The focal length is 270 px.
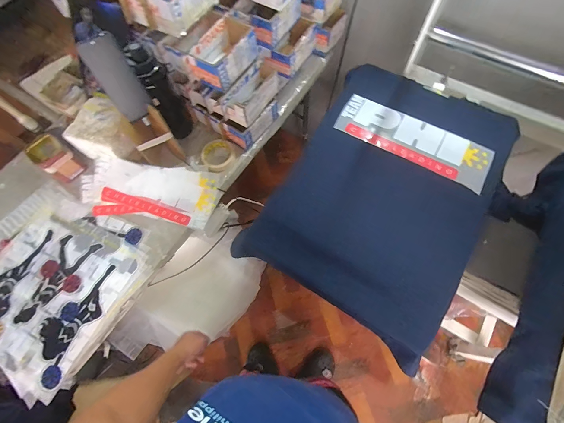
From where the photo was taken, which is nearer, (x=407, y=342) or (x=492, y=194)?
(x=407, y=342)

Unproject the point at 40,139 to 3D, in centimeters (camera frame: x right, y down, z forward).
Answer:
(-70.8, -21.2, 79.1)

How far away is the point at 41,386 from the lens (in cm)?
61.4

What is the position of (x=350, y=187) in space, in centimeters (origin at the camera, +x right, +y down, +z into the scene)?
(16.5, -5.9, 65.4)

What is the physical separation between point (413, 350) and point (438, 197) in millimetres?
326

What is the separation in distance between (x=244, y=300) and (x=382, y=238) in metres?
0.56

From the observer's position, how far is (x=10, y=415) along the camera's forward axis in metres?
0.69

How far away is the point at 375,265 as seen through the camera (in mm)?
616

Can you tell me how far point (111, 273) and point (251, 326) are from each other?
0.86m

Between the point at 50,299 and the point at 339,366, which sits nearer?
the point at 50,299

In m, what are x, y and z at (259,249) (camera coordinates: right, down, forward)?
(-0.050, 0.086, 0.609)

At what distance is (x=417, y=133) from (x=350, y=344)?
1.08 meters

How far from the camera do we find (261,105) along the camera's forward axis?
2.459 feet

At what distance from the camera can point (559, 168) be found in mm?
690

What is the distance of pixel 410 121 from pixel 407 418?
129.7 centimetres

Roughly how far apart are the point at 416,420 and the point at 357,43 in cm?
158.8

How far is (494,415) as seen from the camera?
1.570ft

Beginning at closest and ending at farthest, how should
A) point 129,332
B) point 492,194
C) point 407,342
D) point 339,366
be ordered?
point 407,342
point 492,194
point 129,332
point 339,366

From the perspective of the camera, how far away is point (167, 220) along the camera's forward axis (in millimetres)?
757

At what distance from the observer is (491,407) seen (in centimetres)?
48.5

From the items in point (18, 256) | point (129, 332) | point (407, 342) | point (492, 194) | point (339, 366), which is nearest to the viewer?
point (407, 342)

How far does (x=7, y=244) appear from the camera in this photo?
2.469 ft

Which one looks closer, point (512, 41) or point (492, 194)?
point (492, 194)
